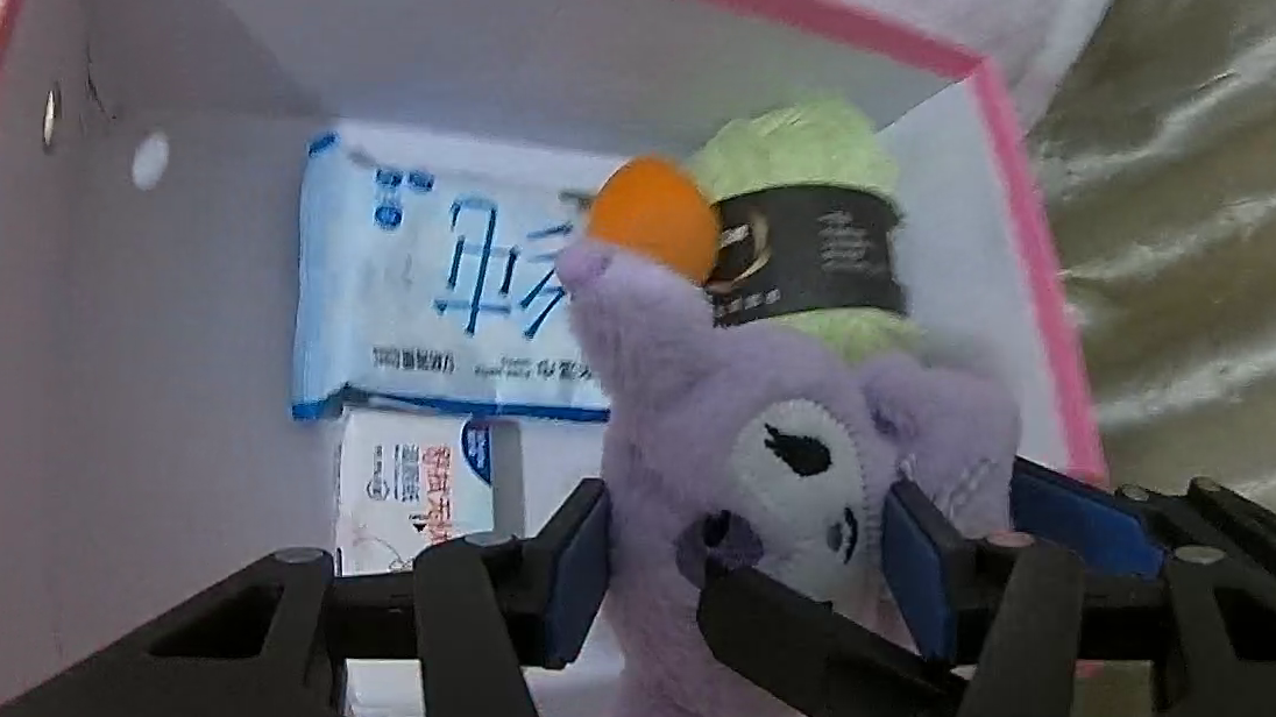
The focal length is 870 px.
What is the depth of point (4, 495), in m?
0.126
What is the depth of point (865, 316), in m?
0.260
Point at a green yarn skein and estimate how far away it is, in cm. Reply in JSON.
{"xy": [819, 137], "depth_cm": 28.2}
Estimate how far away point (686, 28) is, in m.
0.243
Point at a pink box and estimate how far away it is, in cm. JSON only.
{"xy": [113, 448], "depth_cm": 18.6}
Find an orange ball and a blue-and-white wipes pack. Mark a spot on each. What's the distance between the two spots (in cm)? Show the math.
Orange ball: pixel (650, 211), depth: about 25.1 cm
Blue-and-white wipes pack: pixel (430, 296), depth: about 23.5 cm
Gap in the image plane: about 6.6 cm
Depth gap = 25.1 - 23.5 = 1.6 cm
Distance = sqrt(gap in the image plane^2 + depth gap^2) = sqrt(6.6^2 + 1.6^2) = 6.8 cm
